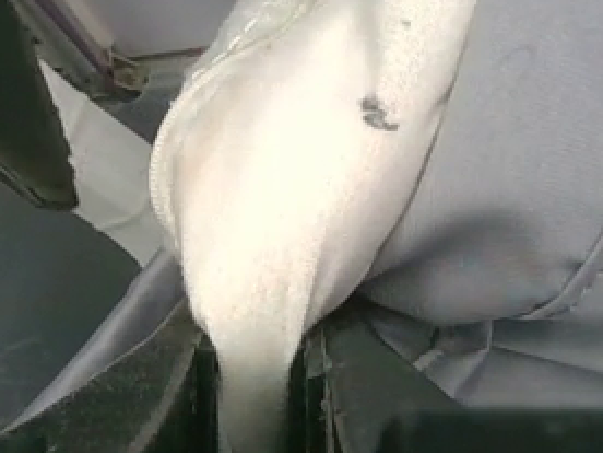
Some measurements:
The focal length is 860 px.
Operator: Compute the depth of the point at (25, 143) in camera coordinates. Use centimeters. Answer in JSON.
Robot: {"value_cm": 20}
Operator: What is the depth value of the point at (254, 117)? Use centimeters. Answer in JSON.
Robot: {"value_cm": 13}
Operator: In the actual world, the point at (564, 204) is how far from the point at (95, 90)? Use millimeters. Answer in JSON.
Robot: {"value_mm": 782}
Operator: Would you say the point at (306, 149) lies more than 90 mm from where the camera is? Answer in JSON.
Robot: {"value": true}
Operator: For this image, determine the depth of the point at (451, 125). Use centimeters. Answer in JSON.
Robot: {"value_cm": 13}
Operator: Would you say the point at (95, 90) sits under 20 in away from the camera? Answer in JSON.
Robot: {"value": false}
